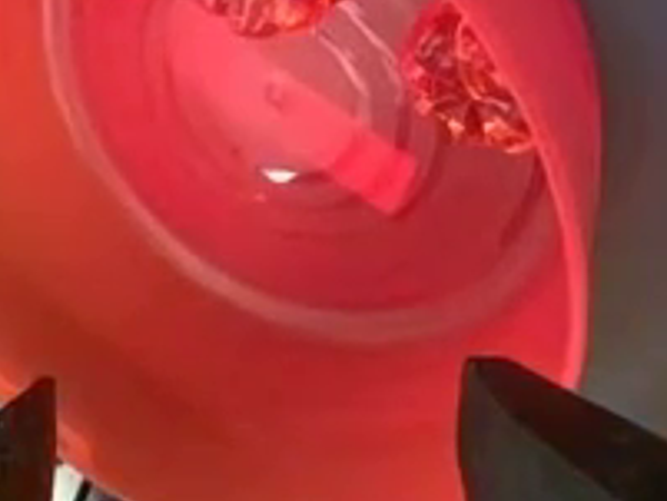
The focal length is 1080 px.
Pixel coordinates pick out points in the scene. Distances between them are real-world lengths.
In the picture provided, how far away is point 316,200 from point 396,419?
38 mm

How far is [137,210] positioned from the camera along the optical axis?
0.198 meters

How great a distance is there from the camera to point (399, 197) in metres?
0.175

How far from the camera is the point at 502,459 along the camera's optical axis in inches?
3.81

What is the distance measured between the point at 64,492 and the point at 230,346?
6.2cm

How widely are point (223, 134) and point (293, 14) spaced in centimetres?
3.0

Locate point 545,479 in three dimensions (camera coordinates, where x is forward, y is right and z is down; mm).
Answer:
(90, 16, 18)

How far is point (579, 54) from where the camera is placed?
0.457ft

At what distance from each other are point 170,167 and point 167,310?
0.027m

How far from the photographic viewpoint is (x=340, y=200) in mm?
181

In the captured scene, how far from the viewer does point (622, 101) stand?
0.155m

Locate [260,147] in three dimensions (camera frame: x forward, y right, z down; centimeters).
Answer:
(18.2, -1.3, -1.7)

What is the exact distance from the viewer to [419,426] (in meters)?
0.171

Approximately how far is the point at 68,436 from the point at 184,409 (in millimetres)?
21

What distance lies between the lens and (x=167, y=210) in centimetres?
19.6

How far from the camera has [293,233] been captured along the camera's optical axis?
0.619 ft

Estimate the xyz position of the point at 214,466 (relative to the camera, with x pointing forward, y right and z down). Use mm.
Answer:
(181, -20, 36)
